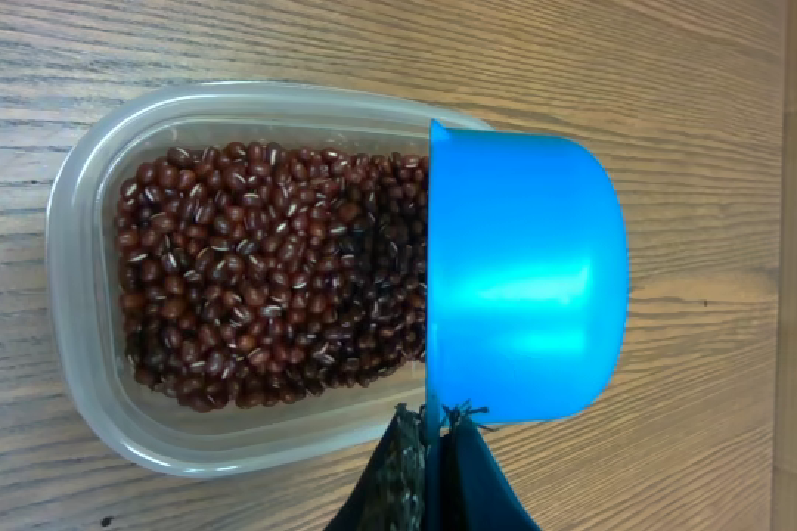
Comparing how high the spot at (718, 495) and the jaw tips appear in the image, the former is lower.
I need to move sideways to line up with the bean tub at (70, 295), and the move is 9.4 cm to the left.
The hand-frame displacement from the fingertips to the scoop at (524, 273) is 1.6 cm to the right, 2.9 cm up and 1.6 cm forward.
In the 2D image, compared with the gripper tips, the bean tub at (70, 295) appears higher.
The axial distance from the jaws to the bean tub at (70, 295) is 3.3 cm.
